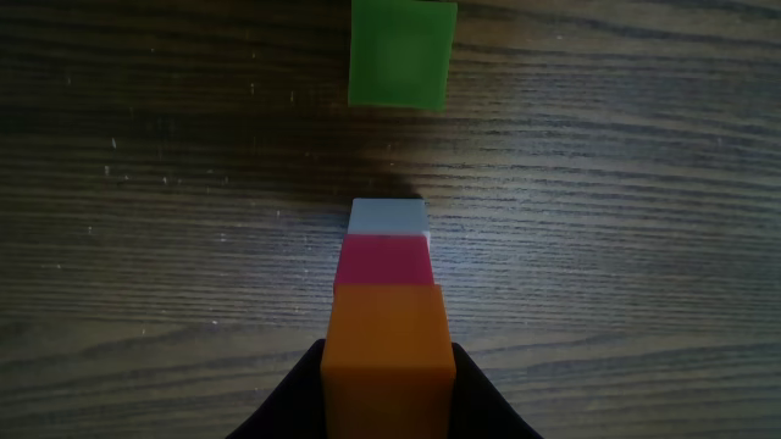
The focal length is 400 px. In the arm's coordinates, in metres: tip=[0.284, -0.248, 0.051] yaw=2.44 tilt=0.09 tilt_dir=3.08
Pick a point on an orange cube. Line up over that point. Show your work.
Orange cube: at (386, 366)
Spot straight below the gripper: (382, 366)
Error right in the picture ≈ 0.001 m
Error up in the picture ≈ 0.015 m
Picture right, in the arm's axes = (cos(yaw), sin(yaw)) = (cos(2.44), sin(2.44)) = (-0.764, 0.645)
Picture up, in the arm's axes = (-sin(yaw), cos(yaw)) = (-0.645, -0.764)
Move = error right × picture right + error up × picture up = 0.001 × (-0.764, 0.645) + 0.015 × (-0.645, -0.764) = (-0.010, -0.011) m
Target = tip + move = (0.284, -0.248) + (-0.010, -0.011) = (0.274, -0.259) m
Distance to move = √((-0.010)² + (-0.011)²) = 0.015 m
Lined up to begin with (within 0.02 m)? 0.015 < 0.02, so yes
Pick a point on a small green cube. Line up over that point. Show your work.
Small green cube: at (403, 29)
Spot straight below the gripper: (382, 366)
Error right in the picture ≈ 0.006 m
Error up in the picture ≈ 0.076 m
Picture right, in the arm's axes = (cos(yaw), sin(yaw)) = (cos(2.44), sin(2.44)) = (-0.764, 0.645)
Picture up, in the arm's axes = (-sin(yaw), cos(yaw)) = (-0.645, -0.764)
Move = error right × picture right + error up × picture up = 0.006 × (-0.764, 0.645) + 0.076 × (-0.645, -0.764) = (-0.054, -0.054) m
Target = tip + move = (0.284, -0.248) + (-0.054, -0.054) = (0.230, -0.302) m
Distance to move = √((-0.054)² + (-0.054)²) = 0.076 m
Lined up to begin with (within 0.02 m)? 0.076 ≥ 0.02, so no
